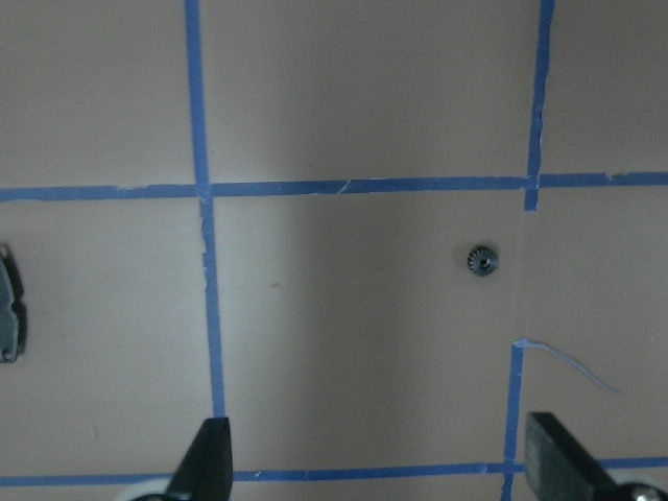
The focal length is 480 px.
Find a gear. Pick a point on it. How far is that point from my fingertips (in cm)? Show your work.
Where the fingertips would meet: at (374, 426), depth ≈ 16.0 cm
Gear: at (483, 260), depth ≈ 36.8 cm
Forward = object depth - fingertip depth = 36.8 - 16.0 = 20.8 cm
Right of the fingertips ≈ 9.9 cm
Down from the fingertips ≈ -5.1 cm
Straight-line distance = sqrt(forward^2 + right^2 + down^2) = sqrt(20.8^2 + 9.9^2 + (-5.1)^2) = 23.6 cm
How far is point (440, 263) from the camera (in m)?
0.372
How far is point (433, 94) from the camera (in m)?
0.344
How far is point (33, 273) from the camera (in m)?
0.370
